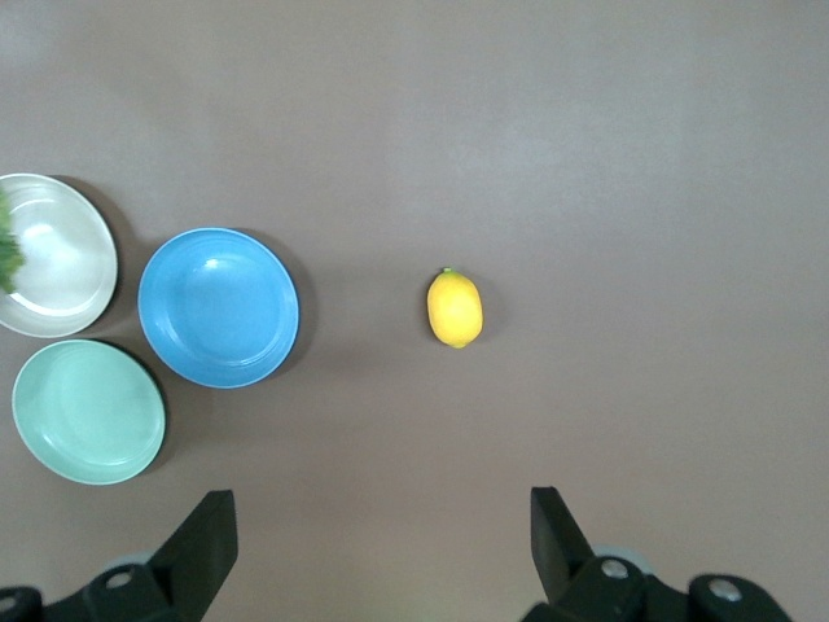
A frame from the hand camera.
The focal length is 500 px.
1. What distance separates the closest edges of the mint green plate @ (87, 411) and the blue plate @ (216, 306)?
1.4 inches
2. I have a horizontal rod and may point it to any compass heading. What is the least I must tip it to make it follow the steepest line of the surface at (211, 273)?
1 degree
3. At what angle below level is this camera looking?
79 degrees
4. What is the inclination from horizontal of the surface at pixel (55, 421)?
16 degrees
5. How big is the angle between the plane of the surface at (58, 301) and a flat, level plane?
1 degree
